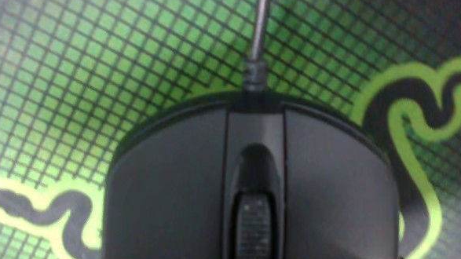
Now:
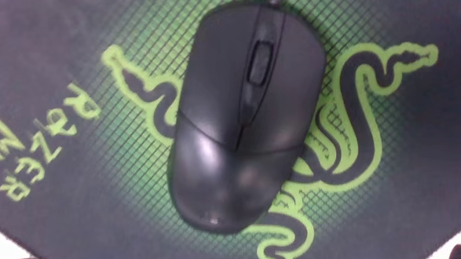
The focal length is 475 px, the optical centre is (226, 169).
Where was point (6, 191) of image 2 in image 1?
out of view
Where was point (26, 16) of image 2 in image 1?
out of view
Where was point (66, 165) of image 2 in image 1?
out of view
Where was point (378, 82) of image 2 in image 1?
[428, 123]
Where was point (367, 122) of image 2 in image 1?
[414, 184]
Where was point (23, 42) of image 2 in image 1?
out of view
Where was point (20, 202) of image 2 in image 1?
out of view
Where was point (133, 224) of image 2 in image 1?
out of view
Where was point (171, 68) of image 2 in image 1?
[68, 171]
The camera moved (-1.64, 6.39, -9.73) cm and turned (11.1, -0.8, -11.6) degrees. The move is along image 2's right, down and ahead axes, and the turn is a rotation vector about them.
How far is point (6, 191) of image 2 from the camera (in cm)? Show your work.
Same point in image 1: out of view, so can't triangulate
Depth by eye ≈ 24.9 cm
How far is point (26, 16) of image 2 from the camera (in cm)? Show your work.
Same point in image 1: out of view, so can't triangulate
Depth by eye ≈ 21.7 cm
